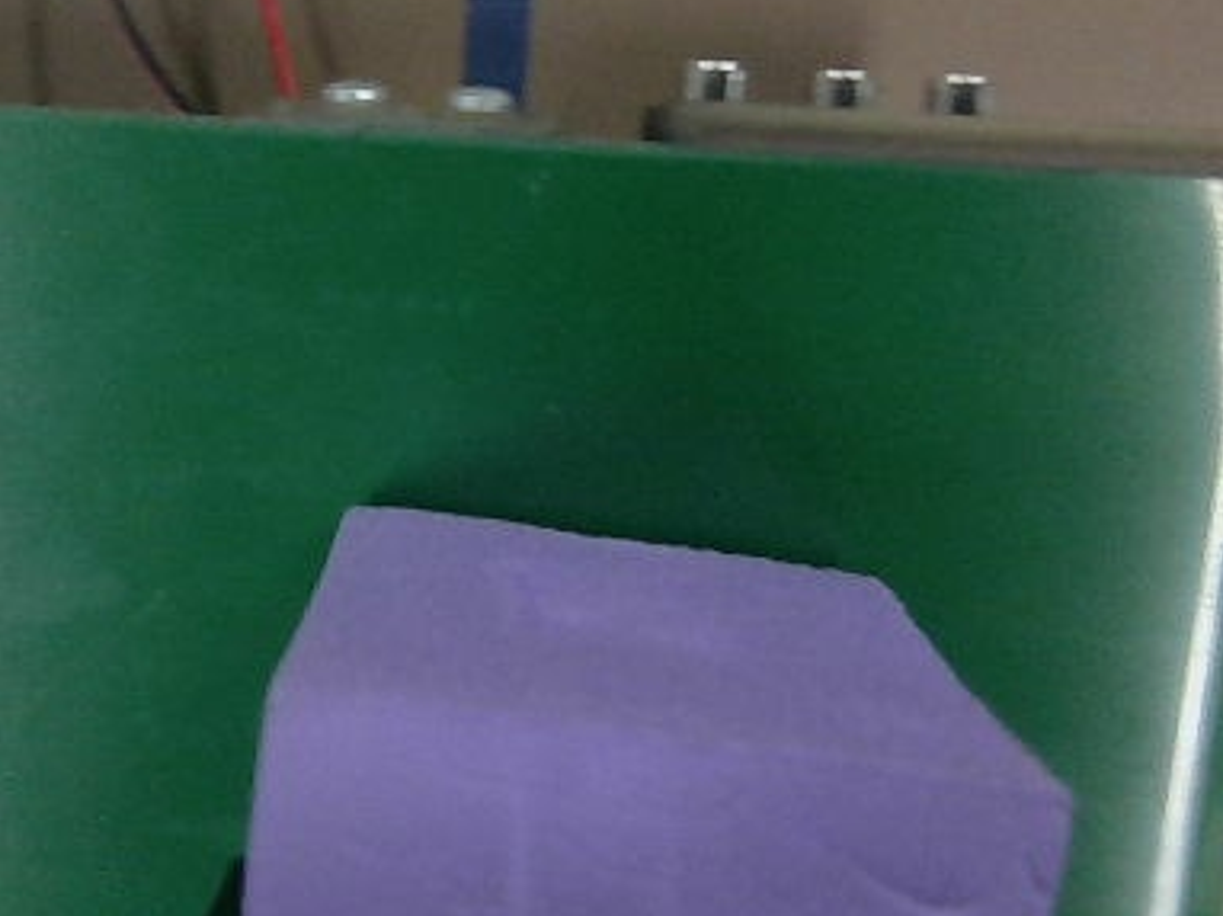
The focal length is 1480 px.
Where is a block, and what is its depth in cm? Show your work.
Location: (632, 866)
Opposite edges: (251, 831), (1070, 831)
Span in pixels = 1070 − 251 = 819 px
Physical span ≈ 6.6 cm
Distance from the camera = focal length × physical span ÷ span in pixels = 1480 × 6.6 ÷ 819 = 11.9 cm
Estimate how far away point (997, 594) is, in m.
0.18
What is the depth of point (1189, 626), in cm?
17.6
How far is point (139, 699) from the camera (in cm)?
17.6
